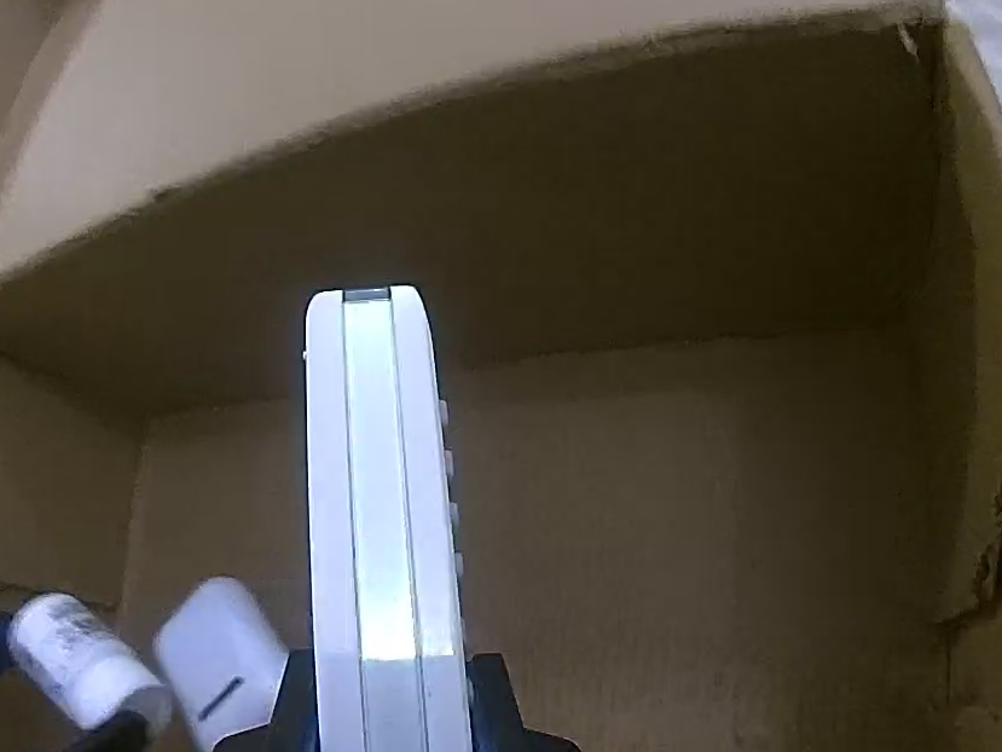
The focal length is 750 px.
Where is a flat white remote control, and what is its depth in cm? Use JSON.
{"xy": [393, 678], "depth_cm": 9.7}
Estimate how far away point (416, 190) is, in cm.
13.9
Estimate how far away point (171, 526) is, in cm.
26.8
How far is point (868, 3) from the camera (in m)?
0.078
